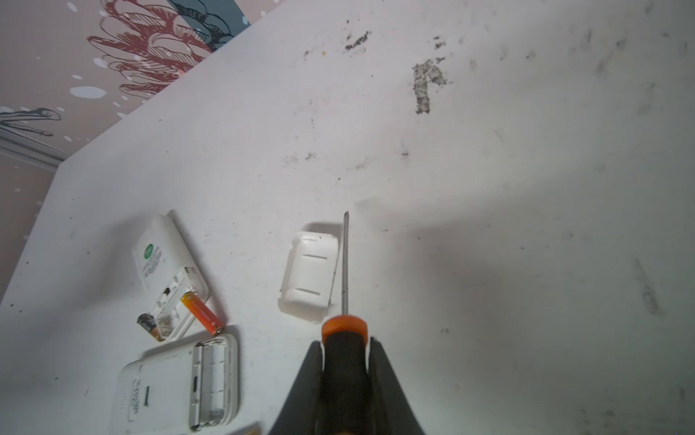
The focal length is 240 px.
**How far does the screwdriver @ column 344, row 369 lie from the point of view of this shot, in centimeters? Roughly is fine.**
8 cm

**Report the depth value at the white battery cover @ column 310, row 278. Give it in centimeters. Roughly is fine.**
17 cm

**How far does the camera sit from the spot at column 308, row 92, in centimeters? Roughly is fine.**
24 cm

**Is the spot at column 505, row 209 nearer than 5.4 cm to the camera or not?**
nope

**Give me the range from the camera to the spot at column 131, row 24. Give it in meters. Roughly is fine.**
0.38 m

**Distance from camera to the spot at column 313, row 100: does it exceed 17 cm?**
yep

